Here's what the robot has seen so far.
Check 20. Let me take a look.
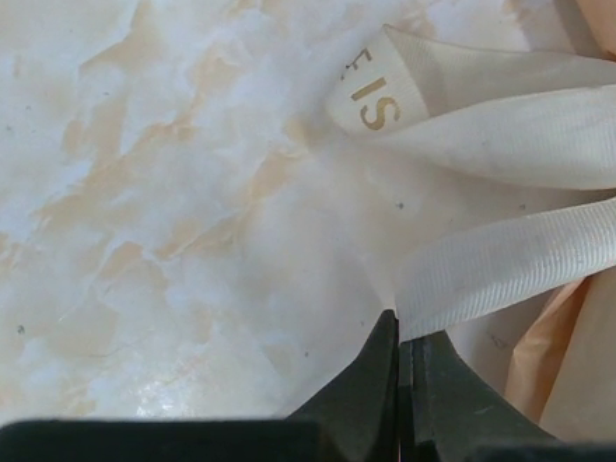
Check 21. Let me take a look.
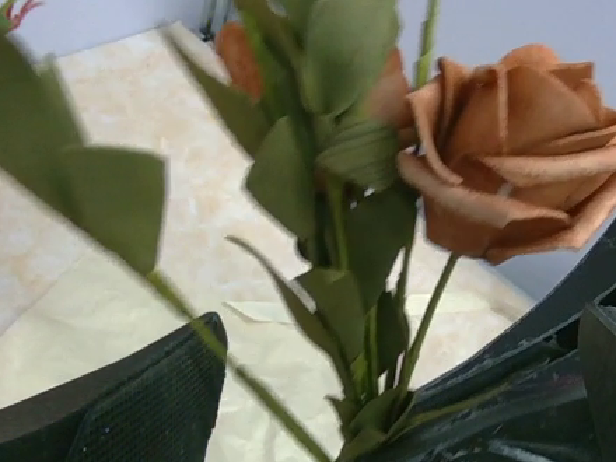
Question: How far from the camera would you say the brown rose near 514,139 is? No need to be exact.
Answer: 10 cm

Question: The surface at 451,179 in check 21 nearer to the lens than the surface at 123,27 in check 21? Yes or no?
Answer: yes

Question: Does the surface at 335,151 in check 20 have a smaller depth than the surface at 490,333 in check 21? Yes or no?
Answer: yes

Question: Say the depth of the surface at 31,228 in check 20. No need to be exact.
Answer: 19 cm

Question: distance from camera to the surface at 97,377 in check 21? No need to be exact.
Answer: 11 cm

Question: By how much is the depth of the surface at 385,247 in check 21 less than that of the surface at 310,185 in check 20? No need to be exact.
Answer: 5 cm

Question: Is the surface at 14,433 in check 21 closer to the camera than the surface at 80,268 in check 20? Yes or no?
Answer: yes

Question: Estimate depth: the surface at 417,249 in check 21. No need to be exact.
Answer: 72 cm

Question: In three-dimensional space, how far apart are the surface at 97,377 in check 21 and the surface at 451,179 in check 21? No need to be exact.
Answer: 7 cm

